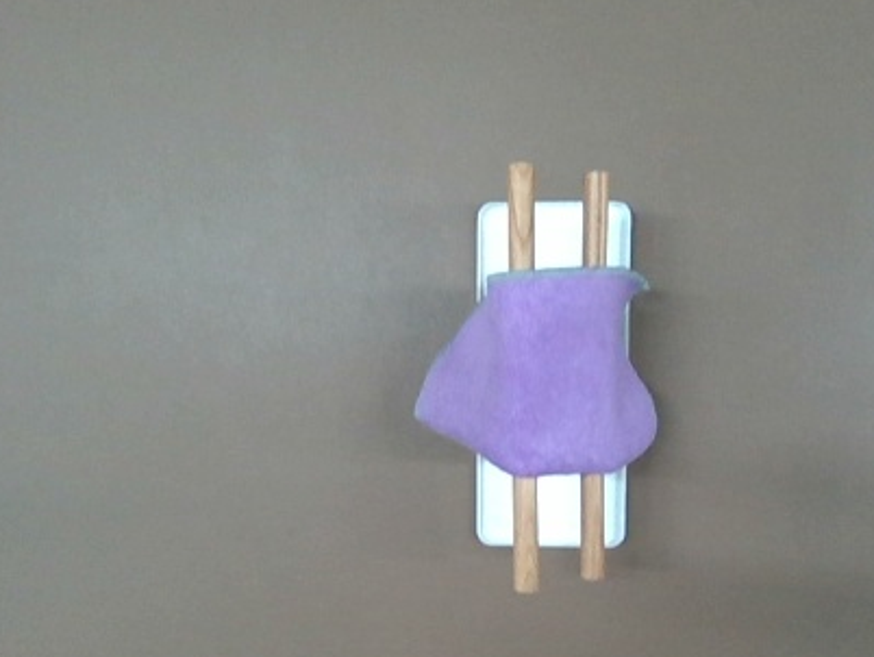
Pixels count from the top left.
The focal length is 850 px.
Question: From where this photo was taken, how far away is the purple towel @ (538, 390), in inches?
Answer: 18.3 in

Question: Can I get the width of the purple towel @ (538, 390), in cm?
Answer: 12.1 cm

